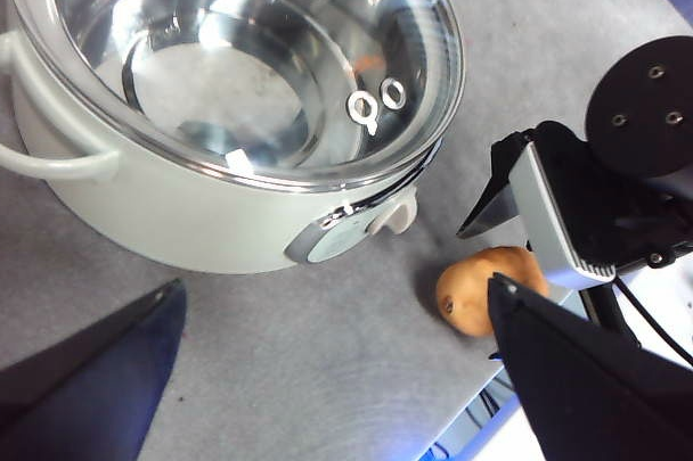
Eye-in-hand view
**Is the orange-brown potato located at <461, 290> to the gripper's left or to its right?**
right

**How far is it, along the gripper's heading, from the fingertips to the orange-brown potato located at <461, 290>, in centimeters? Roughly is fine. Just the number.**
21

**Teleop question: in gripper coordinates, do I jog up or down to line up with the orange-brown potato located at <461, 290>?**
down

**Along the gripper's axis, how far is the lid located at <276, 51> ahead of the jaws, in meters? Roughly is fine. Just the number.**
0.30

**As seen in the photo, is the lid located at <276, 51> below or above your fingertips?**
above

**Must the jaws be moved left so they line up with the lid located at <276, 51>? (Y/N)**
Y

